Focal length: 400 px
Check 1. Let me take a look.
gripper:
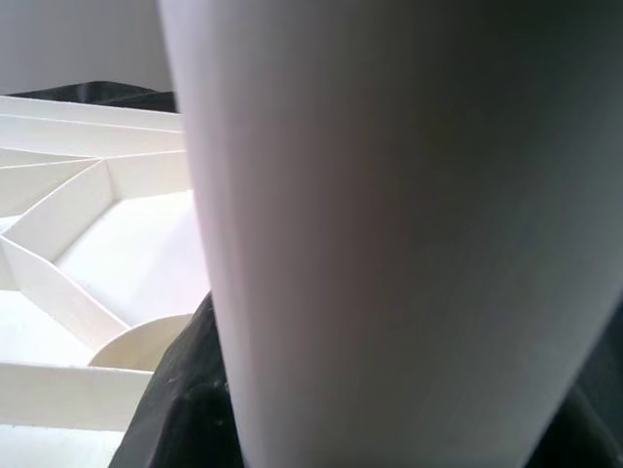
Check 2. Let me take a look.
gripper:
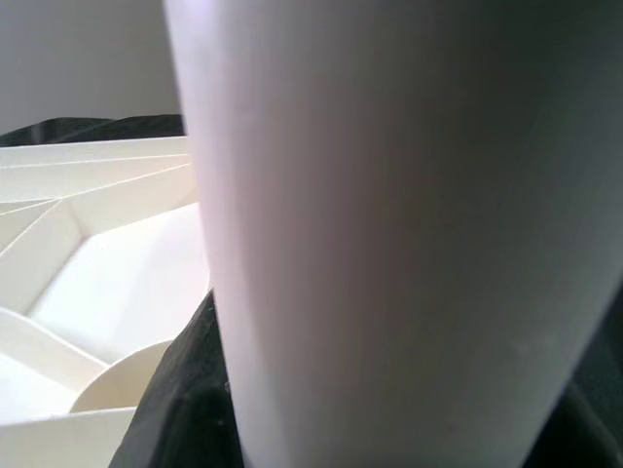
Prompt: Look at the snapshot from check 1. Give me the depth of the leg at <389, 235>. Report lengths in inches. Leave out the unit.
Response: 1.8

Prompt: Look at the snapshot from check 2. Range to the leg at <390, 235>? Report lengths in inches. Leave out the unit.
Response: 1.8

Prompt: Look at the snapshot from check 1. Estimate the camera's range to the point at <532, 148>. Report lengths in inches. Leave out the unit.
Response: 1.7

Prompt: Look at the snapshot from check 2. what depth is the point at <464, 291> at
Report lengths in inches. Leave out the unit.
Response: 1.9

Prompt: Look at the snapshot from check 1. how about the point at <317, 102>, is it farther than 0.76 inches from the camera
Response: yes

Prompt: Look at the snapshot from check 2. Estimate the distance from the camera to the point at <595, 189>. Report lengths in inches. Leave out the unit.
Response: 1.8

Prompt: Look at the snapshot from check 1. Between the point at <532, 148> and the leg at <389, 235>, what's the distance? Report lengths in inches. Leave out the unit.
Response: 0.7

